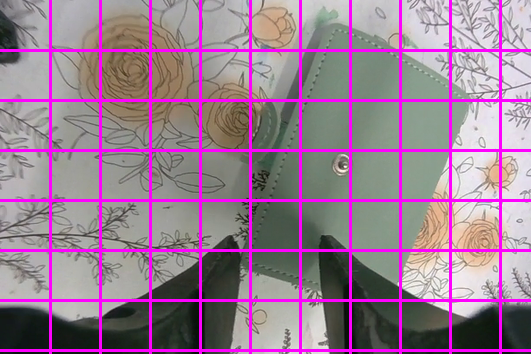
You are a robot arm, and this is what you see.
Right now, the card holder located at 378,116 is 66 mm from the gripper tips.
